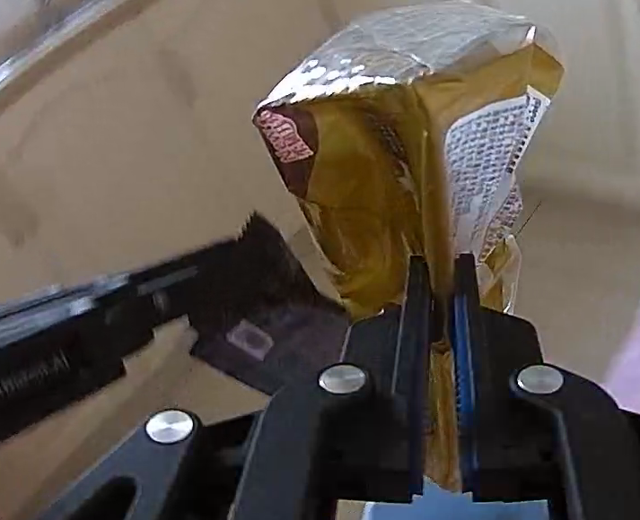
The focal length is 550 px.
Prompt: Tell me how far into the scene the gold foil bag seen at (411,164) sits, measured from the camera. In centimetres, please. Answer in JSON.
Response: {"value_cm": 10.7}

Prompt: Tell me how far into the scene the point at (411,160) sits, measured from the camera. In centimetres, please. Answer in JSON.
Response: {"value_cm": 10.6}

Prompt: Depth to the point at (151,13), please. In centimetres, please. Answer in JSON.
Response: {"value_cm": 97.7}

